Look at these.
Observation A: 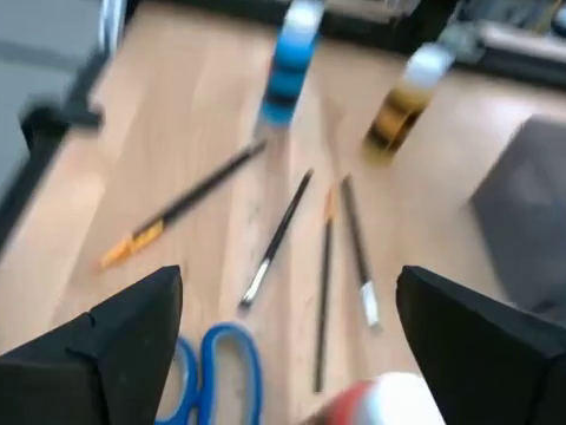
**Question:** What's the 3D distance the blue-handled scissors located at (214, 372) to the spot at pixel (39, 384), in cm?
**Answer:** 17.9

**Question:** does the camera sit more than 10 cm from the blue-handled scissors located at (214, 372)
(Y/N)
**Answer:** Y

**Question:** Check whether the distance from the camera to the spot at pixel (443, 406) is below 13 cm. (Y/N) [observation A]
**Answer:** Y

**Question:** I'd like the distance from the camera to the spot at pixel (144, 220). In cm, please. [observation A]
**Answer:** 26.3

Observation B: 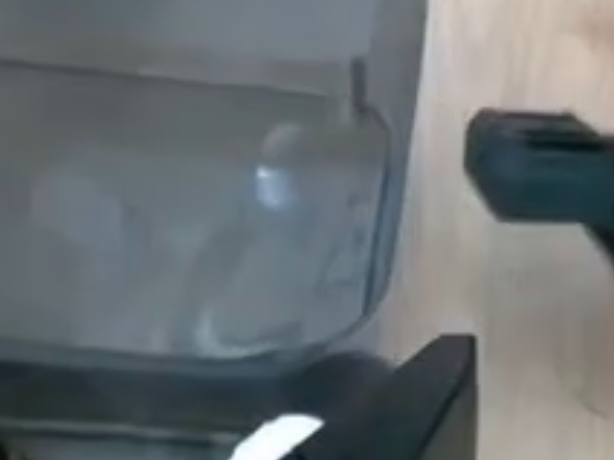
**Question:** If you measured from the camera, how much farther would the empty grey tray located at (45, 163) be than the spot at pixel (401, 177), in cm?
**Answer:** 8.2

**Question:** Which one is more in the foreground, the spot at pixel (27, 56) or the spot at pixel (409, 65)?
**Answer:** spot at pixel (409, 65)

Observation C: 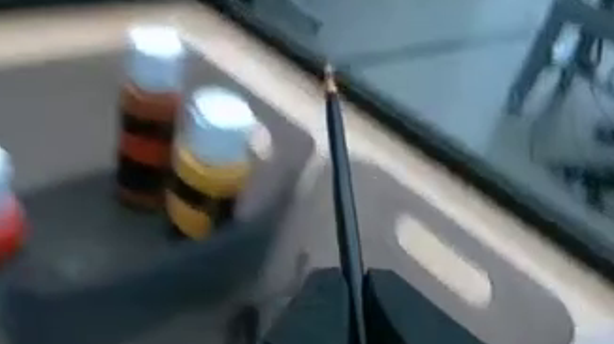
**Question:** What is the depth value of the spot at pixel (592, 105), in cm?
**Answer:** 264.8

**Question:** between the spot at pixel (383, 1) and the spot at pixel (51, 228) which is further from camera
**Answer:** spot at pixel (383, 1)

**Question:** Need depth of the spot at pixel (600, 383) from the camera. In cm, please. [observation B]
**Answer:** 31.3

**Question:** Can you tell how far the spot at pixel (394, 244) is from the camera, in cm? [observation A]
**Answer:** 30.5

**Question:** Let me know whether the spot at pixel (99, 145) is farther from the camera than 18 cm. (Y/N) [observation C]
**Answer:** Y

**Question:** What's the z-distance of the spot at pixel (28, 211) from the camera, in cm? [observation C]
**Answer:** 34.2

